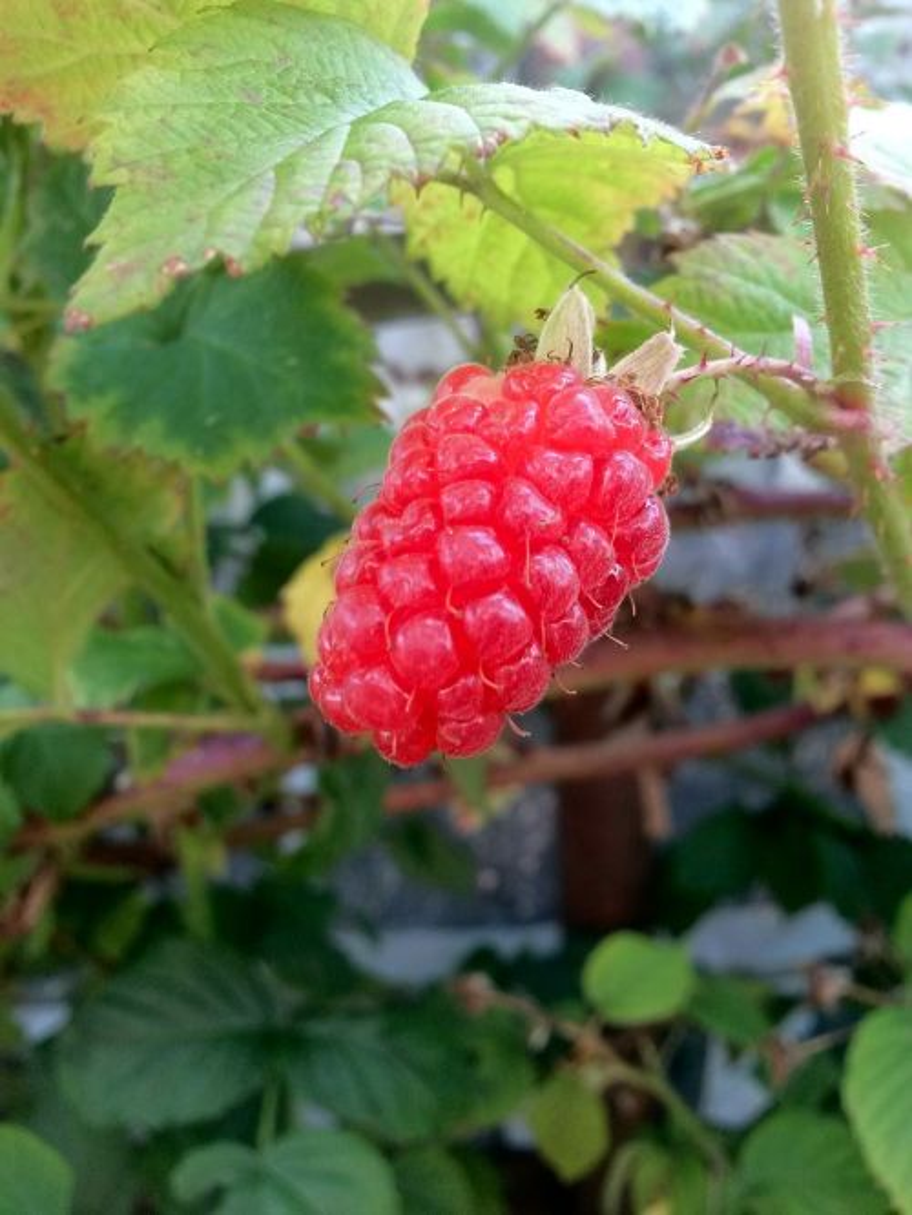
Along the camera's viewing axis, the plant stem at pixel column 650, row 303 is 6.2in out.
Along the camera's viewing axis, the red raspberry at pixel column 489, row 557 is 5.6in out.
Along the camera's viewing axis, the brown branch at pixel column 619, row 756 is 11.4in out.
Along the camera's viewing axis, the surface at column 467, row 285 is 7.6in out.
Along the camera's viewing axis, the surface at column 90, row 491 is 8.2in out.
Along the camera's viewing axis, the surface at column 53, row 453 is 8.0in out.
